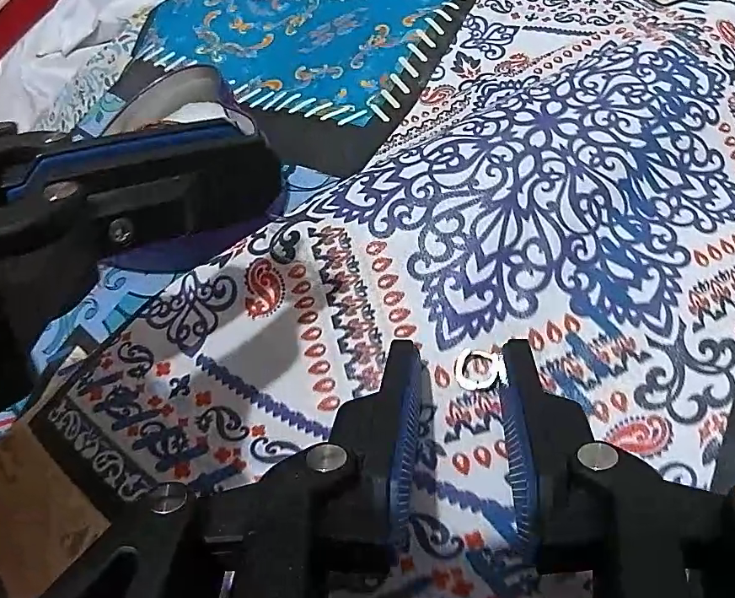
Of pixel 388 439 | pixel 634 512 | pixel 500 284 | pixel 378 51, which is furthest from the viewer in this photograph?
pixel 378 51

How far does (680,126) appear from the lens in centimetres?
13.7

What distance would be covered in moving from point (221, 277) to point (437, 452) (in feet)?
0.276

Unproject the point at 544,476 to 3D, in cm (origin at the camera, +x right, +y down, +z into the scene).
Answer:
(2.7, 2.9, 7.6)

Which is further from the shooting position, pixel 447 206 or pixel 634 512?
pixel 447 206

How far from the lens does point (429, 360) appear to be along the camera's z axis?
0.422ft

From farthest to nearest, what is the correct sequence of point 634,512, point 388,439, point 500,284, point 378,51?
1. point 378,51
2. point 500,284
3. point 388,439
4. point 634,512

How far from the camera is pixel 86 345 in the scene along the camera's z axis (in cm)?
19.5

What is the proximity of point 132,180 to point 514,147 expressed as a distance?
0.108 metres

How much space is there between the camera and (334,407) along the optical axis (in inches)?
4.96

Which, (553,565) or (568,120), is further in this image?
(568,120)

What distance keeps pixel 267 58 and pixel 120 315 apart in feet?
0.548

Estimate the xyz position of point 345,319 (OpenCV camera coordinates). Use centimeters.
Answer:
(-0.6, 0.5, 14.0)

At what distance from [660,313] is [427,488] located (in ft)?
0.233

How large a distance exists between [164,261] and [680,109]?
20.2 cm

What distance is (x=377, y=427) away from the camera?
0.094m

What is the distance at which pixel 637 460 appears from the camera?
74 millimetres

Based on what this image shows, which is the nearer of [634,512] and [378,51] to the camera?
[634,512]

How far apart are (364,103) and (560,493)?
0.680 ft

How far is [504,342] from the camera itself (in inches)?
4.94

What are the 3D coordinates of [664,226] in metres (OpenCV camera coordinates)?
(0.083, -0.019, 0.128)

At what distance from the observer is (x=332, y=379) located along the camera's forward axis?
13.1cm

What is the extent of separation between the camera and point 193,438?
126mm
